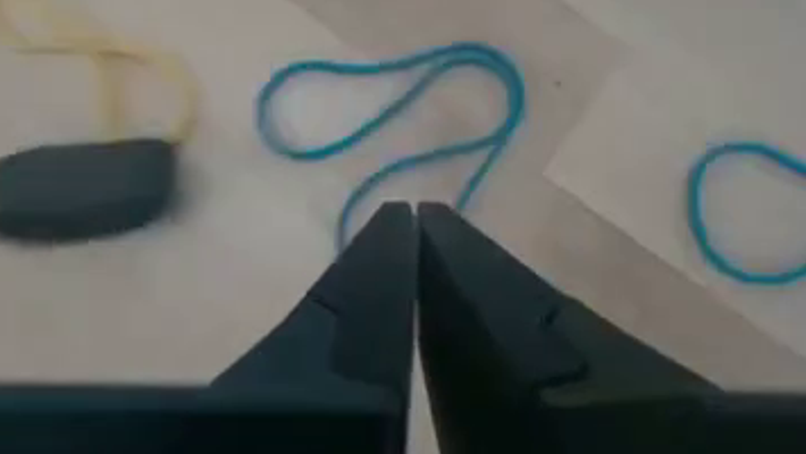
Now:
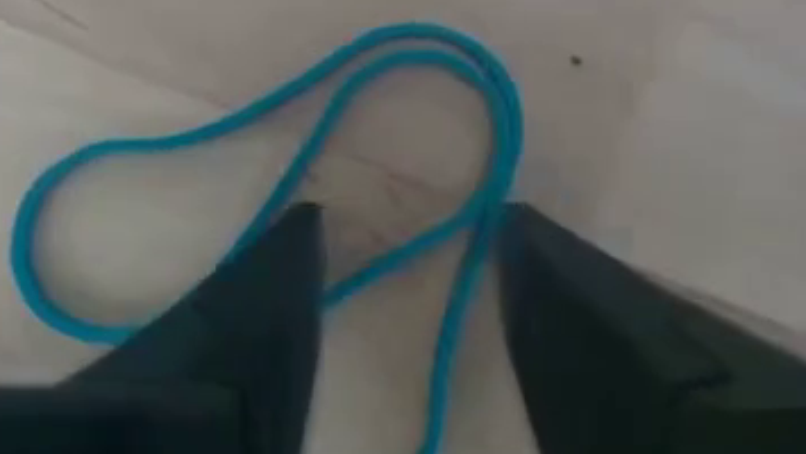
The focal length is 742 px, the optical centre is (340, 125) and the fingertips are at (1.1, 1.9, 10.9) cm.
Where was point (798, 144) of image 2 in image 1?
[665, 154]
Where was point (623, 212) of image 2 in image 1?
[568, 161]
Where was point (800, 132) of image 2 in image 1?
[667, 148]
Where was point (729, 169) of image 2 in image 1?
[627, 156]
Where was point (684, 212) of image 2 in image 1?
[600, 170]
